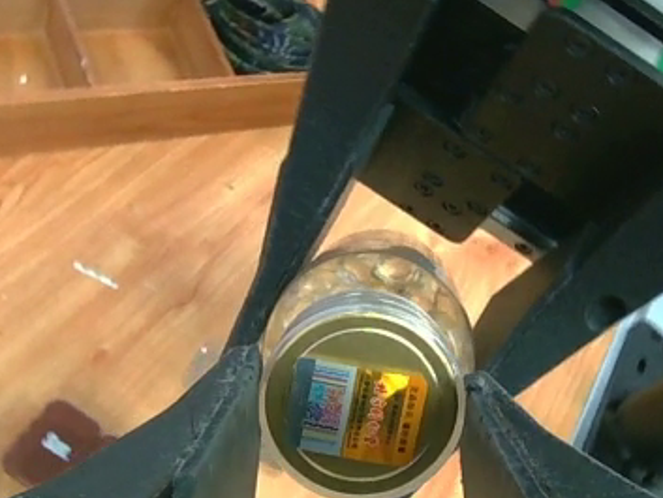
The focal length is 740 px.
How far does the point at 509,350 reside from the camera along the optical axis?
174mm

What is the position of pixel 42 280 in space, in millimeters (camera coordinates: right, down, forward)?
(-154, 18, 399)

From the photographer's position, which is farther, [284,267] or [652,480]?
[652,480]

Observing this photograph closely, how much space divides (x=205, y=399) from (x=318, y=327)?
0.089 feet

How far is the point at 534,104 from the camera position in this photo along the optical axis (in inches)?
6.40

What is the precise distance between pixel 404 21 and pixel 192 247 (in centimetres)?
31.9

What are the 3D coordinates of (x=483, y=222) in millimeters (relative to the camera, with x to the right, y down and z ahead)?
(44, -7, 212)

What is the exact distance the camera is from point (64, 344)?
0.386m

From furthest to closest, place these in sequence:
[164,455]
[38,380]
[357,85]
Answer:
[38,380]
[357,85]
[164,455]

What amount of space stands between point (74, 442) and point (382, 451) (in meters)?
0.245

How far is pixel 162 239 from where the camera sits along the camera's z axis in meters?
0.441

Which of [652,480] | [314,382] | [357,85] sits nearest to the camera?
[314,382]

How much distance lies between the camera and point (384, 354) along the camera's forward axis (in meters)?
0.135

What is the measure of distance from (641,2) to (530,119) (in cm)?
3.3

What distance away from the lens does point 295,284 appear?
163 millimetres

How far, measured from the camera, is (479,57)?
16.8 cm

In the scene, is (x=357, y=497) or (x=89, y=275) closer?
(x=357, y=497)

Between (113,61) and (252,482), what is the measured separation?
1.362 feet

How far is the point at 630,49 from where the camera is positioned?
0.469 ft

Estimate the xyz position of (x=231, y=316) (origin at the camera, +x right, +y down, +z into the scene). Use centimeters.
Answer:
(-5.8, 4.0, 43.3)

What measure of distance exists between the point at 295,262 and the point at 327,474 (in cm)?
5.7

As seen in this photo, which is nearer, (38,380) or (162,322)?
(38,380)

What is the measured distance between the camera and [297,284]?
162 millimetres
